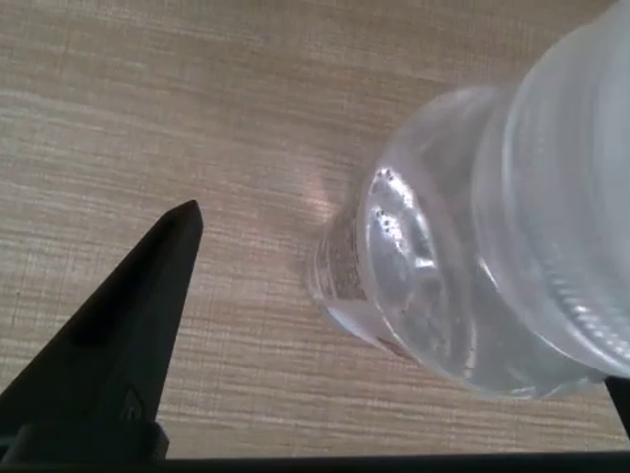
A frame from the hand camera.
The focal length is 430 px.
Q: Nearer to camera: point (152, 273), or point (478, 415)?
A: Point (152, 273).
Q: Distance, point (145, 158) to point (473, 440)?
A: Approx. 228 millimeters.
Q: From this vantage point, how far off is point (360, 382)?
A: Approx. 221 millimeters.
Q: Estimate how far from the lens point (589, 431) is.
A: Approx. 231 millimeters.
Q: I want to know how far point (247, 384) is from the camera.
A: Approx. 215 millimeters.
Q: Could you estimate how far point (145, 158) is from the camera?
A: Approx. 227 millimeters.
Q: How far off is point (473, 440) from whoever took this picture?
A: Approx. 223 millimeters.
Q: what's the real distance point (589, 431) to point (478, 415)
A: Approx. 67 millimeters.
